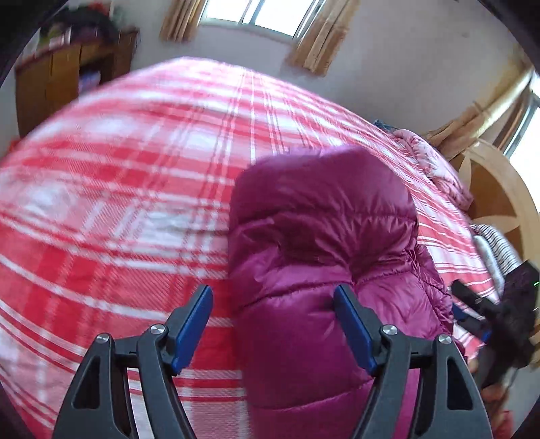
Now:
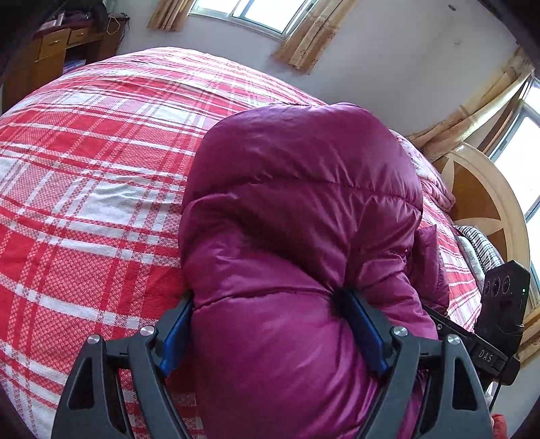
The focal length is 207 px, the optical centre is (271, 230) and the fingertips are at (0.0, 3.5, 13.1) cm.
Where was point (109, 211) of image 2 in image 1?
[164, 236]
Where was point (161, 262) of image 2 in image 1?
[211, 275]
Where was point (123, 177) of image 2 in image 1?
[170, 205]
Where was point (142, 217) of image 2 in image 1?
[192, 240]
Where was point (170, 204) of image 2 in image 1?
[214, 229]
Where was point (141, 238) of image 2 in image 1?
[193, 257]
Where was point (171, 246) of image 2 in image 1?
[218, 262]
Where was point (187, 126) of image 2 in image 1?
[217, 151]
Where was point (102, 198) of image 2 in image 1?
[156, 225]
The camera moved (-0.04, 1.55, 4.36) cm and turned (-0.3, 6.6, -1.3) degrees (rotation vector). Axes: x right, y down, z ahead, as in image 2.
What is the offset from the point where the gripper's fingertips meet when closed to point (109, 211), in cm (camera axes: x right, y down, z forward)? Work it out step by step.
Match in image 1: (164, 236)
Lens distortion: too large to triangulate
Depth by eye ~ 11.3 cm
Right of the camera ~ -11.5 cm
Down from the camera ~ -1.3 cm
Offset = (right, down, depth) - fingertips = (-11.5, -1.3, 11.3) - (0.0, 3.5, 13.1) = (-11.5, -4.8, -1.8) cm
Would closing now pinch that exact spot? no
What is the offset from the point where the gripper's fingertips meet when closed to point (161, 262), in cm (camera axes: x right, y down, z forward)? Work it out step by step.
Match in image 1: (211, 275)
Lens distortion: too large to triangulate
Depth by eye ~ 11.7 cm
Right of the camera ~ -7.0 cm
Down from the camera ~ 2.1 cm
Offset = (right, down, depth) - fingertips = (-7.0, 2.1, 11.7) - (0.0, 3.5, 13.1) = (-7.0, -1.4, -1.4) cm
Would closing now pinch that exact spot? no
